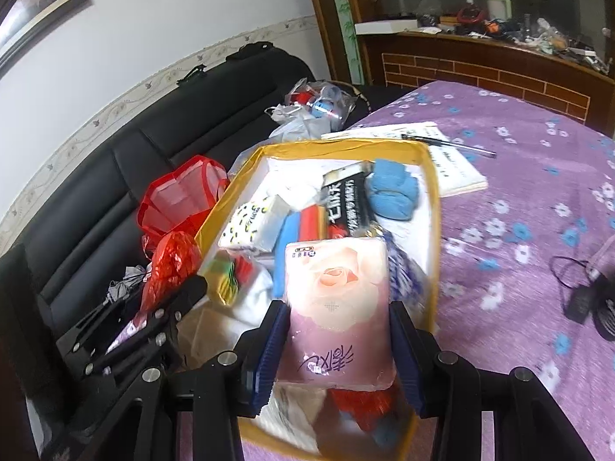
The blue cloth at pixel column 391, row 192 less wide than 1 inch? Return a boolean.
false
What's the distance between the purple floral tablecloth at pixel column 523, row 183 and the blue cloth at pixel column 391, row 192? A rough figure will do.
0.19 metres
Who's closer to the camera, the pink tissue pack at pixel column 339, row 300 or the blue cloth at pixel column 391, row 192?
the pink tissue pack
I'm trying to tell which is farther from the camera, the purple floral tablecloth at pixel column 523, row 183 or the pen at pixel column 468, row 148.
the pen
